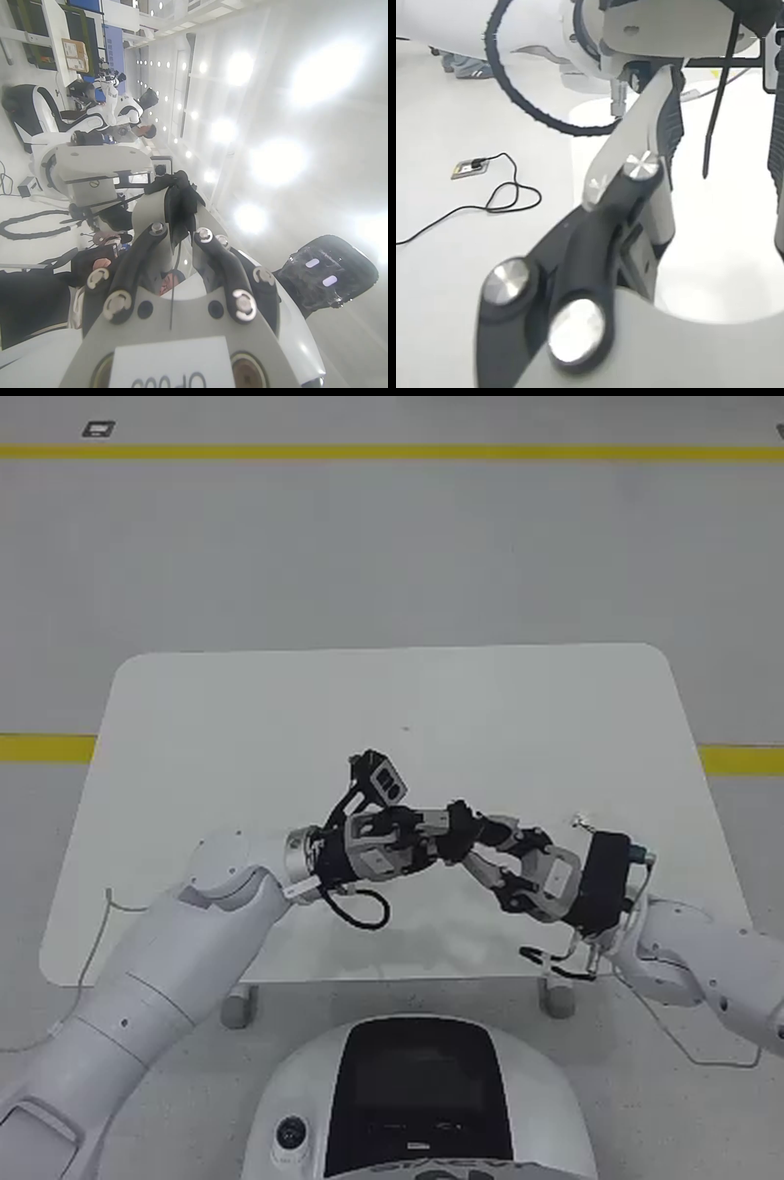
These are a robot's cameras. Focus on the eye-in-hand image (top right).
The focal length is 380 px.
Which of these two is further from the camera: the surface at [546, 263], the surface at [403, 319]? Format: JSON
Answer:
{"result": "surface at [403, 319]"}
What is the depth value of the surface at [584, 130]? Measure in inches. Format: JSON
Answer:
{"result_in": 8.5}
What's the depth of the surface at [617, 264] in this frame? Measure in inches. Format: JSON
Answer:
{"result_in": 3.1}
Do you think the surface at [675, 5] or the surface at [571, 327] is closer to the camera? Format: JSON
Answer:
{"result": "surface at [571, 327]"}
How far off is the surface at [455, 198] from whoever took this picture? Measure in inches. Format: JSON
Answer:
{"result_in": 68.0}
